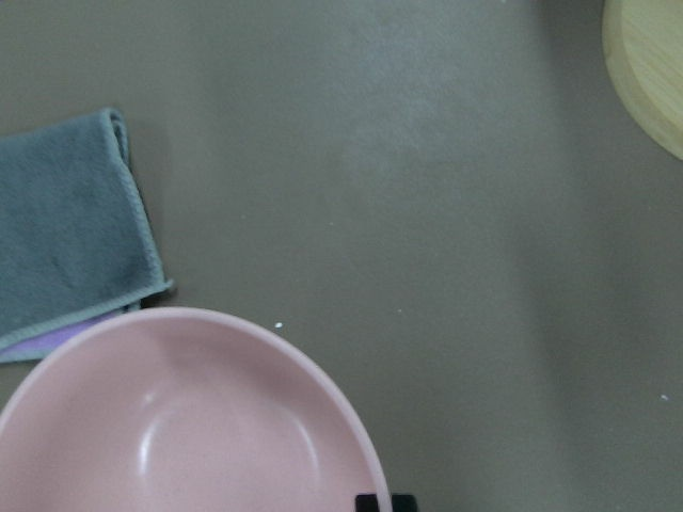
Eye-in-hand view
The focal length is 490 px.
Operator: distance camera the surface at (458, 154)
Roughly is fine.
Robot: 29 cm
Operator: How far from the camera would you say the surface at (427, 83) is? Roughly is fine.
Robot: 30 cm
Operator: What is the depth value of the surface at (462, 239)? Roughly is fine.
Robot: 28 cm
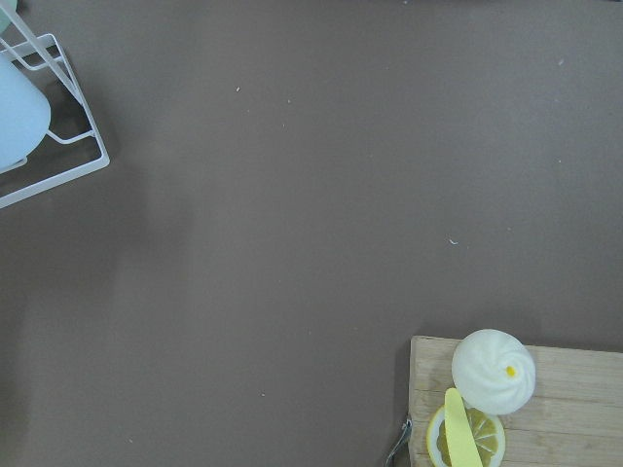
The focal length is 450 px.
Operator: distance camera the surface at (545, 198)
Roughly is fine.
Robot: 40 cm
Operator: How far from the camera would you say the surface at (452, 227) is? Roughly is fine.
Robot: 39 cm
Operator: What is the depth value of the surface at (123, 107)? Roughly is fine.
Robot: 40 cm
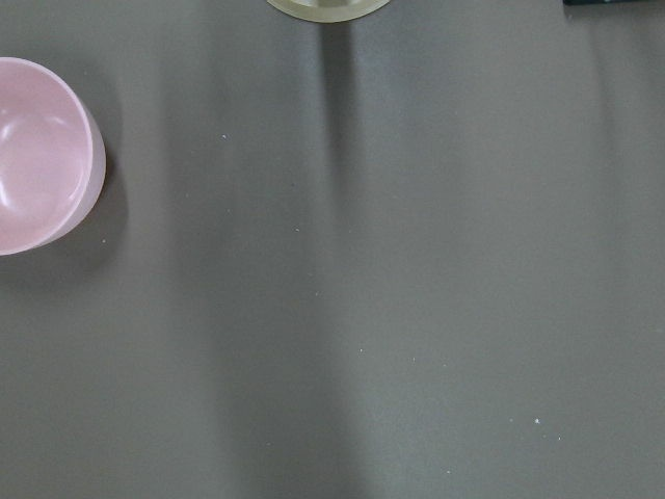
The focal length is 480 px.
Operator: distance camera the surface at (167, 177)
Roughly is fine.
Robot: 37 cm
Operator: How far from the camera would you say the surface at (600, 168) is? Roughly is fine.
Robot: 35 cm
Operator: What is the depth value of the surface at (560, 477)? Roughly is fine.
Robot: 35 cm
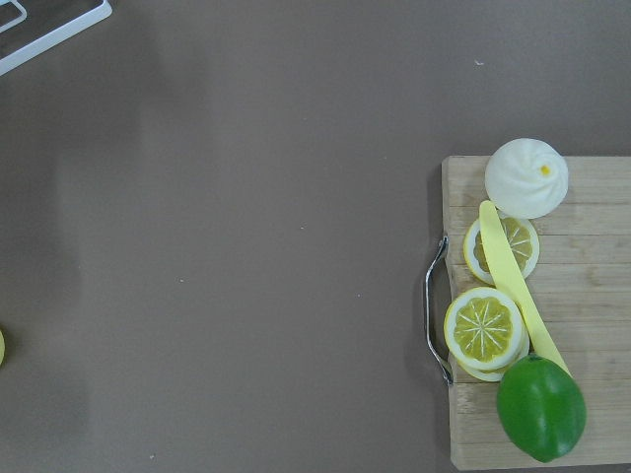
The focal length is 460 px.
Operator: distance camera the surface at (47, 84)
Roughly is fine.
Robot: 36 cm
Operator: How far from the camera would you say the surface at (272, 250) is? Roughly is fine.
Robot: 36 cm
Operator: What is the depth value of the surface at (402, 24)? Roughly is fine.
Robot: 38 cm
